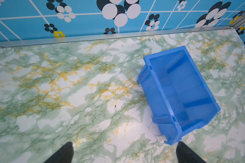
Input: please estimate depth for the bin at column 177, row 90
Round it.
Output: 16 inches
